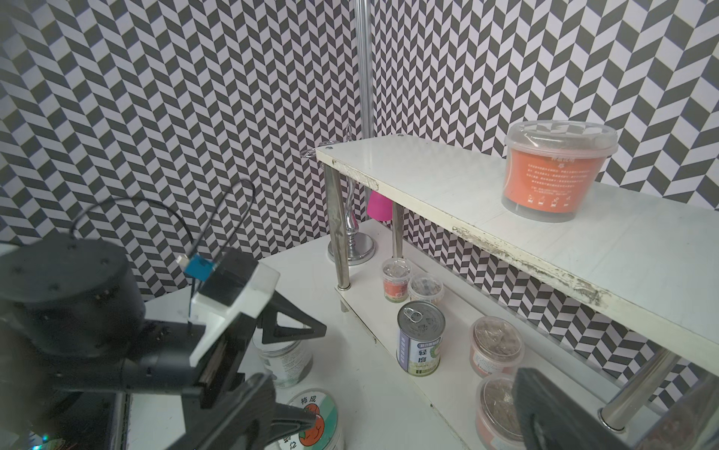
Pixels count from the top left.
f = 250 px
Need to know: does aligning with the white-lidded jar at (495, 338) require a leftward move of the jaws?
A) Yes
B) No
B
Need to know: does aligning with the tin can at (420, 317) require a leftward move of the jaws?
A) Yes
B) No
B
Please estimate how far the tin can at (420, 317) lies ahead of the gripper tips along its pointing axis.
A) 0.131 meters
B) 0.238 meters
B
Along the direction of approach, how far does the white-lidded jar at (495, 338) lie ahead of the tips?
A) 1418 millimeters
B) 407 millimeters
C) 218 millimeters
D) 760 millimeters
C
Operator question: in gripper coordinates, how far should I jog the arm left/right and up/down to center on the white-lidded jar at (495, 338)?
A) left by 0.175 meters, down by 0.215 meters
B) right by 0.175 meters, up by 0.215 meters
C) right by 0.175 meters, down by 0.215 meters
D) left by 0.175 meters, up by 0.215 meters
C
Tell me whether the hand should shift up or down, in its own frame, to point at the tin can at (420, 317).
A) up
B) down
B
